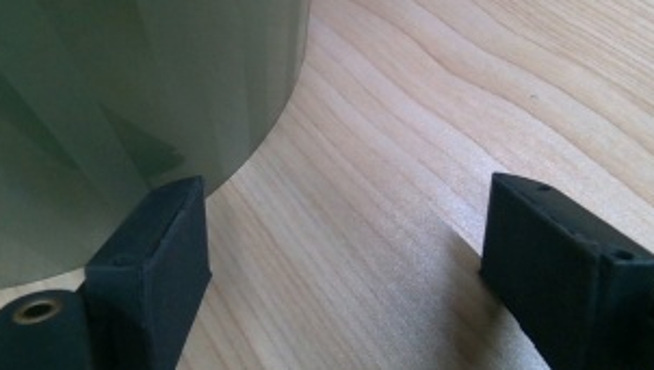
What's the depth of the spot at (x=174, y=85) in this frame, in centimeters? Format: JSON
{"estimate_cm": 8}
Tell me the distance between the spot at (x=211, y=206) and the spot at (x=174, y=85). In centimeters, please. Format: JSON
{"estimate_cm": 4}
what is distance of the spot at (x=5, y=180) to the camera
In centimeters, please. Format: JSON
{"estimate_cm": 7}
Estimate depth: the spot at (x=208, y=126). In centimeters, please. Format: JSON
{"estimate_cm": 9}
From the camera, how far is the spot at (x=338, y=46), in centimeters? Format: JSON
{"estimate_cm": 14}
What's the length of the vector from the spot at (x=319, y=347) to the spot at (x=5, y=180), in centimeters? Format: JSON
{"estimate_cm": 7}
